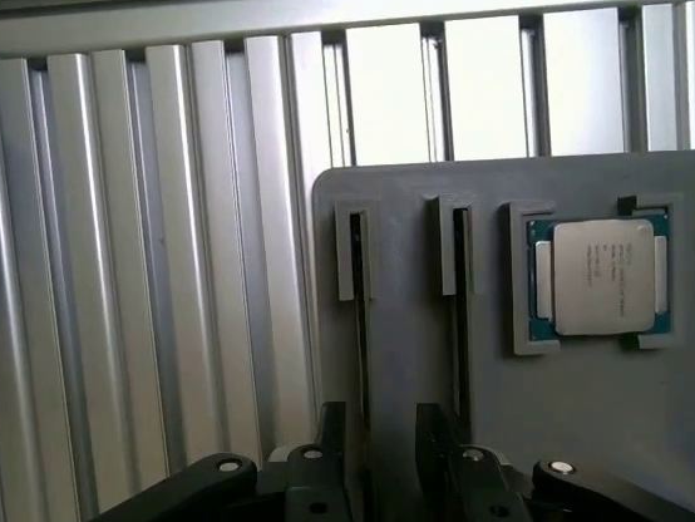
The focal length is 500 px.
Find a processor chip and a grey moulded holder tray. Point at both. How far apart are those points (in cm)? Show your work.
Processor chip: pixel (602, 259), depth ≈ 18.0 cm
Grey moulded holder tray: pixel (422, 264), depth ≈ 19.5 cm
Difference in the image plane ≈ 6.4 cm
Depth difference = 19.5 - 18.0 = 1.5 cm
Distance = √(difference in the image plane² + depth difference²) = √(6.4² + 1.5²) = 6.6 cm
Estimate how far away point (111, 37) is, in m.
0.203
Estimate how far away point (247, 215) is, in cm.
20.7
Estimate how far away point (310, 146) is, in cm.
20.3
